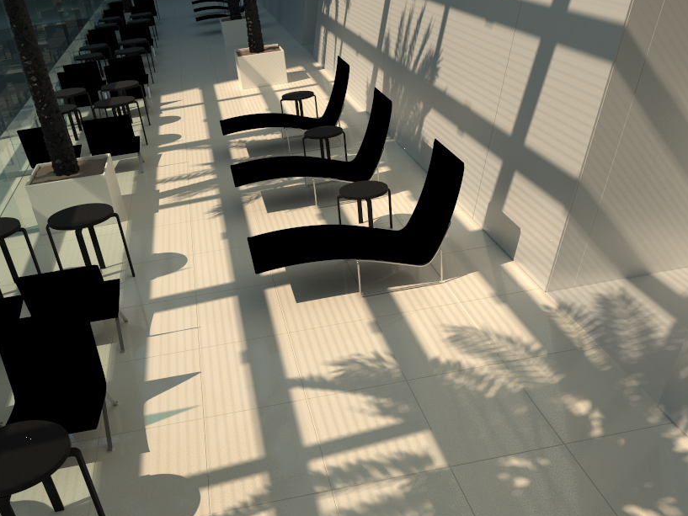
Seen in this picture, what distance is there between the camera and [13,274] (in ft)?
27.5

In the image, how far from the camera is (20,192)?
11.6 meters

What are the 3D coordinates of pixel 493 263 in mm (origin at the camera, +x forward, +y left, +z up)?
(7712, -1529, -70)

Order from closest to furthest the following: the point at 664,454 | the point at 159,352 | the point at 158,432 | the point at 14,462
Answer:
the point at 14,462
the point at 664,454
the point at 158,432
the point at 159,352

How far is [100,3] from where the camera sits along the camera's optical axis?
24.9 meters

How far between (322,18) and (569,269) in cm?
1313

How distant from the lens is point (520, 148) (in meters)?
7.82

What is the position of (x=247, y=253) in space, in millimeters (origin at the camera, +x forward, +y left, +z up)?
(8577, 1108, 39)

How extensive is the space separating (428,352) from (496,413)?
104 cm

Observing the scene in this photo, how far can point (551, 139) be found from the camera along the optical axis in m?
7.19

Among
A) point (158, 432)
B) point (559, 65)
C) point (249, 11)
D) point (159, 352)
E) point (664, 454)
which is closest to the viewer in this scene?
point (664, 454)

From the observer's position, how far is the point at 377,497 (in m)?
4.60

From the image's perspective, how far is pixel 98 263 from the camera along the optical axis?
8.75m

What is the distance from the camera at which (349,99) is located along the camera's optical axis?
592 inches

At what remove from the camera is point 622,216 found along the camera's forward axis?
688cm

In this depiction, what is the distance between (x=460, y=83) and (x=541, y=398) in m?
5.16

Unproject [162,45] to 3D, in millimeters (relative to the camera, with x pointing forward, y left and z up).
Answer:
(24152, 5553, 6331)

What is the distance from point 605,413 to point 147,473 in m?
3.33

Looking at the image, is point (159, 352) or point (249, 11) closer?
point (159, 352)

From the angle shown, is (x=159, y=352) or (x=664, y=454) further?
(x=159, y=352)

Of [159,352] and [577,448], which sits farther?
[159,352]

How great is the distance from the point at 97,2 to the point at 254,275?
1988cm

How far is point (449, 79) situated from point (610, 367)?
525 centimetres
